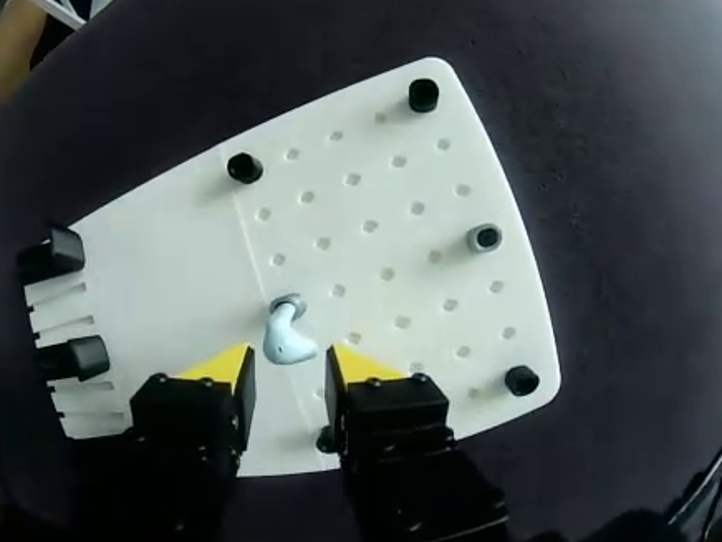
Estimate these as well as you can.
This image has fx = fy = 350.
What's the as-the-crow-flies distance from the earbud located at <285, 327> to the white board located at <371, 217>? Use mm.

55 millimetres

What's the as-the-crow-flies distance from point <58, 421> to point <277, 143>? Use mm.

261 millimetres

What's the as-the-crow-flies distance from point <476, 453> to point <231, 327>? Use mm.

129 millimetres

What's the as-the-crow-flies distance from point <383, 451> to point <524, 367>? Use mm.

84 millimetres

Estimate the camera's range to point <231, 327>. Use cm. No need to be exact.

15 centimetres

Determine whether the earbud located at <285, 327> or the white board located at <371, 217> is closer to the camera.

The earbud

